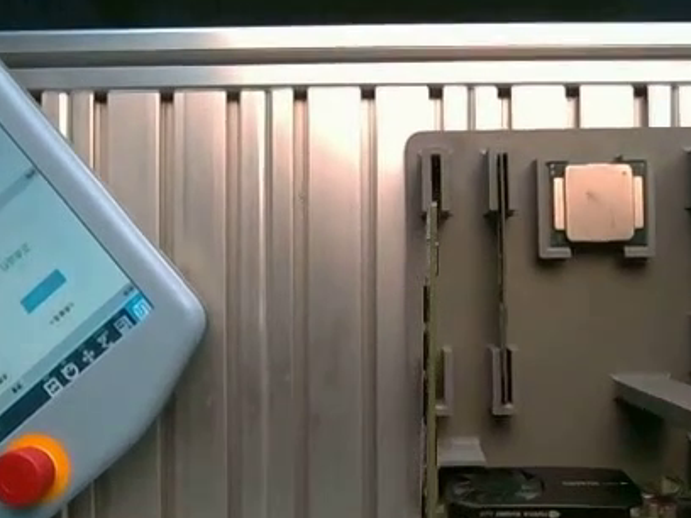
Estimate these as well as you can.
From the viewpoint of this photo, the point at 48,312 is thirty-seven centimetres away.
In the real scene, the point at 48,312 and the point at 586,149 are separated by thirty-one centimetres, point to point.
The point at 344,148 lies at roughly forty centimetres from the camera.
